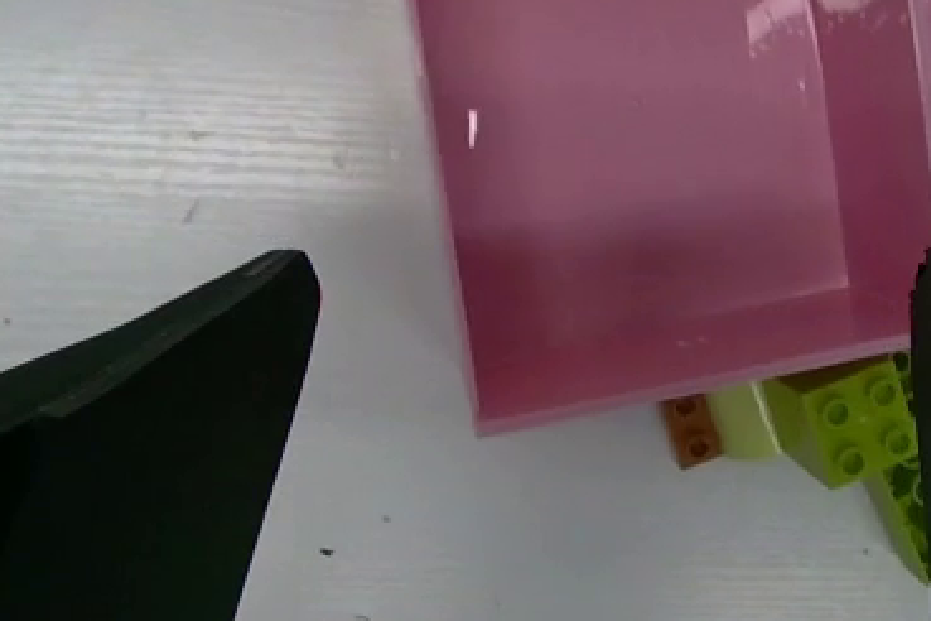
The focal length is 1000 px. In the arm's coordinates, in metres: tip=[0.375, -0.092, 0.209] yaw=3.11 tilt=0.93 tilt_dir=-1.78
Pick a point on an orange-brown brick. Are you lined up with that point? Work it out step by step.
Orange-brown brick: pixel (692, 427)
Spot straight below the gripper: (469, 232)
Gap right in the image ≈ 0.078 m
Gap up in the image ≈ -0.069 m
Image right, in the arm's axes = (cos(yaw), sin(yaw)) = (cos(3.11), sin(3.11)) = (-1.000, 0.032)
Image up, in the arm's axes = (-sin(yaw), cos(yaw)) = (-0.032, -1.000)
Move = gap right × image right + gap up × image up = 0.078 × (-1.000, 0.032) + (-0.069) × (-0.032, -1.000) = (-0.076, 0.071) m
New position = tip + move = (0.375, -0.092) + (-0.076, 0.071) = (0.299, -0.021) m
Distance to move = √((-0.076)² + 0.071²) = 0.104 m
Lined up (within 0.02 m)? 0.104 ≥ 0.02, so no
